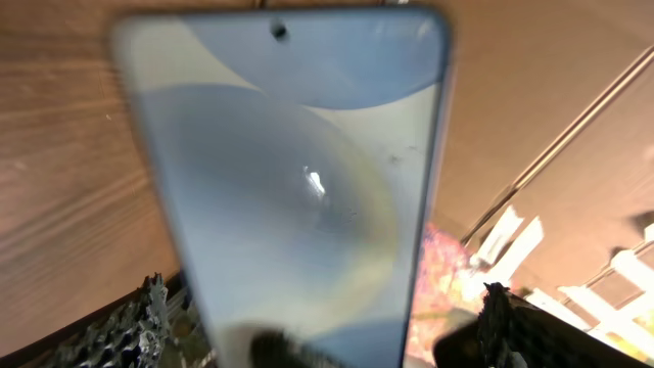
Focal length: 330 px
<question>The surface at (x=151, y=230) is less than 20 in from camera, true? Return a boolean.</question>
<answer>True</answer>
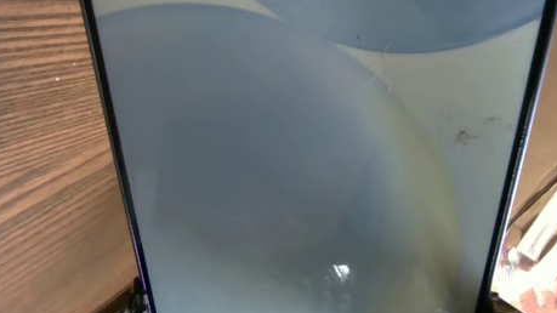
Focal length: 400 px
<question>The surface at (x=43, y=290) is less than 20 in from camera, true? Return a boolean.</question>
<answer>True</answer>
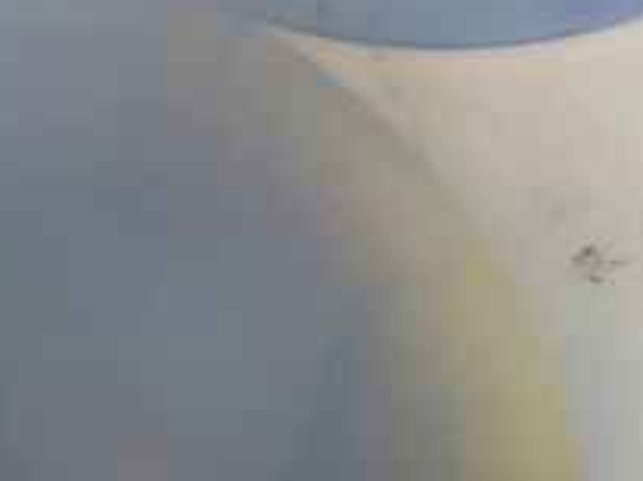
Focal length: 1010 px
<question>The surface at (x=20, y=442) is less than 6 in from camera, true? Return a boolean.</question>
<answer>True</answer>
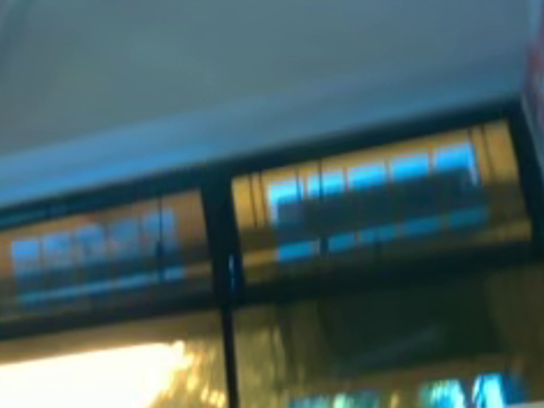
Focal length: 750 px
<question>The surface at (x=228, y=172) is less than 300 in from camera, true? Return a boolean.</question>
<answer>True</answer>
